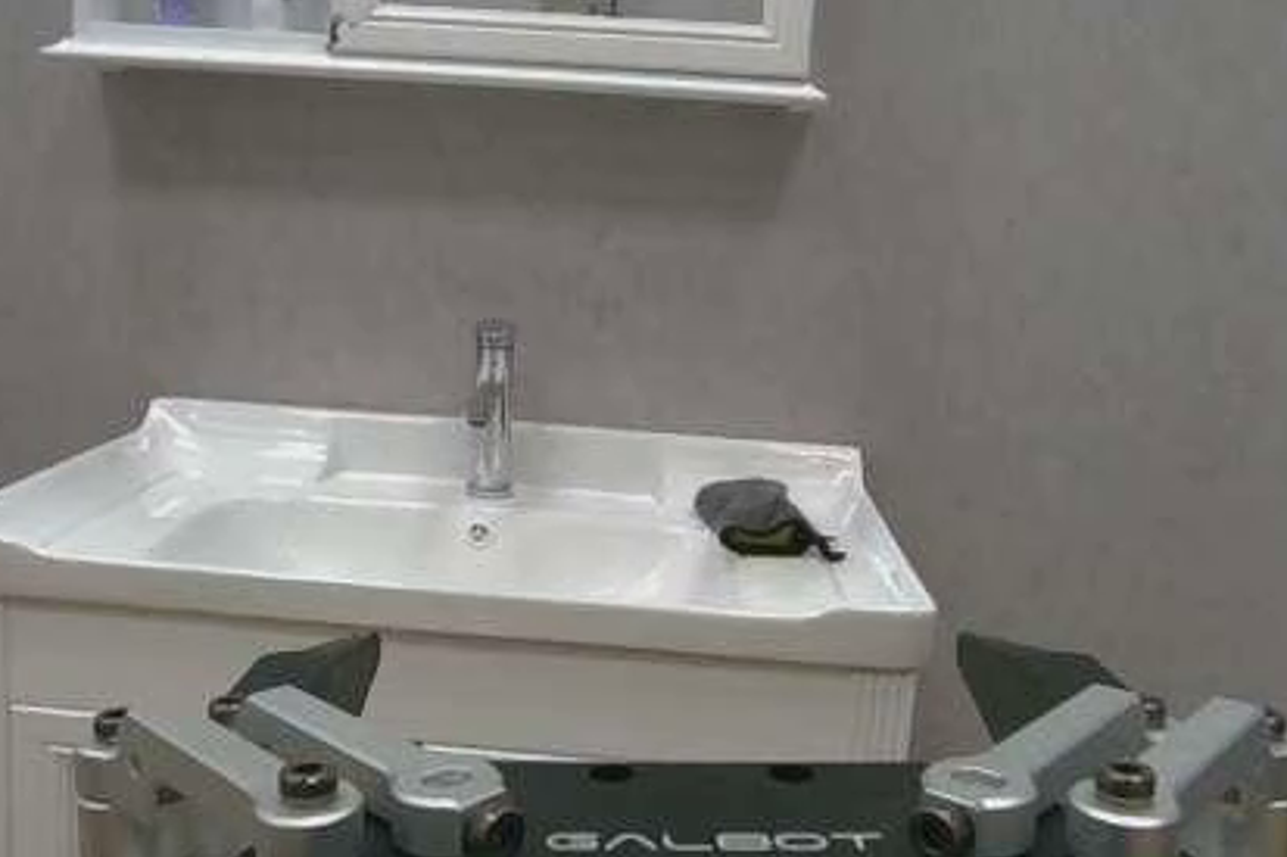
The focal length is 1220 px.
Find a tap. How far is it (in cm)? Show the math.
Position in the image: (490, 412)
Endpoints: (489, 497), (493, 319)
Apparent span = sqrt((493 - 489)**2 + (497 - 319)**2) = 178 px
Actual span ~ 19.0 cm
Depth = focal length * actual span / apparent span = 1220 * 19.0 / 178 = 130.2 cm
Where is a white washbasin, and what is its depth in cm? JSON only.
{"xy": [247, 509], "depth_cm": 121.6}
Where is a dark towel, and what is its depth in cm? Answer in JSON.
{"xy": [746, 515], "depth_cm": 116.1}
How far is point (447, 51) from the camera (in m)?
1.18
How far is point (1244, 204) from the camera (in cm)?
127.2
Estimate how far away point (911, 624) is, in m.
0.90
